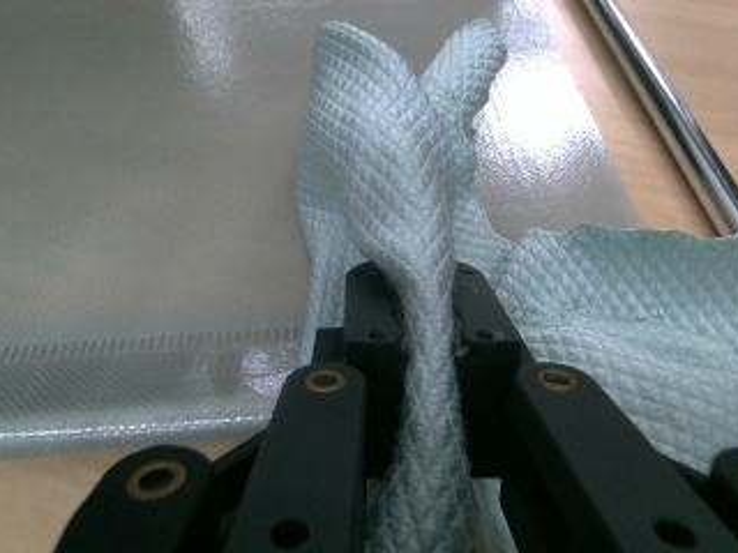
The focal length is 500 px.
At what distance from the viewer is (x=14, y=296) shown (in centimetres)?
12.5

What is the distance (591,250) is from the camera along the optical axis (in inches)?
4.15

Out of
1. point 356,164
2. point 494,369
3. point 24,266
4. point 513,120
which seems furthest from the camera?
point 513,120

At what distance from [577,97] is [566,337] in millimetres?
113

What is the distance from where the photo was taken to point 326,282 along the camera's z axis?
0.353 feet

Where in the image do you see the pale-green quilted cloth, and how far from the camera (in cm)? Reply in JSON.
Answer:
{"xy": [425, 229], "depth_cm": 9.3}

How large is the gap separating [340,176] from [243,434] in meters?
0.05

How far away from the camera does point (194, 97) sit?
0.17m

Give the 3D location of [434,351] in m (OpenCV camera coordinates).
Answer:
(0.011, 0.012, 0.084)

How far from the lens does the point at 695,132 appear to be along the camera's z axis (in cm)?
16.2

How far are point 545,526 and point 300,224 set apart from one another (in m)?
0.09

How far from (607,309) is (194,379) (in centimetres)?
9.2

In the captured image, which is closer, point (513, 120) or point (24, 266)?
point (24, 266)

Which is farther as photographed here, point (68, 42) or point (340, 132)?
point (68, 42)

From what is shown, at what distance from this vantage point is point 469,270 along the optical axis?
0.327 ft

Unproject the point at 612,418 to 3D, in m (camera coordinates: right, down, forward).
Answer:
(0.031, 0.018, 0.063)

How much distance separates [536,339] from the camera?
3.73 inches

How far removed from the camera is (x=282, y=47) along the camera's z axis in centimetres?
18.2
